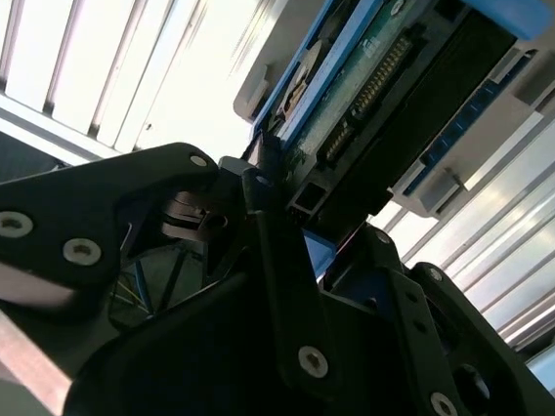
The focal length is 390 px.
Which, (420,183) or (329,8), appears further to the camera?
(420,183)

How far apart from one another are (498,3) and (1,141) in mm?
1545

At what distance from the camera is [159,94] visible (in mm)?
314

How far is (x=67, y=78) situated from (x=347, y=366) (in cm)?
32.6

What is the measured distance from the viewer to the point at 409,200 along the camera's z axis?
13.77 inches

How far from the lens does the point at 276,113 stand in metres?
0.192

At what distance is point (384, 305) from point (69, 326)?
0.071 metres

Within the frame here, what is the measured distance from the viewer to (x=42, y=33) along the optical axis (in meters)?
0.290

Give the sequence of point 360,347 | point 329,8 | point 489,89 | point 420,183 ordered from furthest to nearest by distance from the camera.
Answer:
point 420,183 → point 489,89 → point 329,8 → point 360,347

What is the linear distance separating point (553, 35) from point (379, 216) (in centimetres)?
19.3

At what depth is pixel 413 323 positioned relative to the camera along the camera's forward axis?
0.091m

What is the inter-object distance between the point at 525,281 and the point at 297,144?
15.08 inches

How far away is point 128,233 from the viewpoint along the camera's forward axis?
0.096m

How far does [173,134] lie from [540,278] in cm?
39.7

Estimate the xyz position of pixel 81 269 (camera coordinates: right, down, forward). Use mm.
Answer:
(-34, 11, 67)

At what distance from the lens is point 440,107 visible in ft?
0.330

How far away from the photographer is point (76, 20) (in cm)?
28.4

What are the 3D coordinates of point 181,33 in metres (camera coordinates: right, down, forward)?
(-0.073, -0.132, 0.287)

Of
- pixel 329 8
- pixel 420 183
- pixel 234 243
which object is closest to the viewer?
pixel 234 243

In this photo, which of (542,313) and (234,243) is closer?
(234,243)

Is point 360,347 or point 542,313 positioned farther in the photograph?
point 542,313

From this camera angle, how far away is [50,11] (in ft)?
0.920

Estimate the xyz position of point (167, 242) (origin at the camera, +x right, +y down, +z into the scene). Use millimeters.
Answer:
(-31, 10, 110)
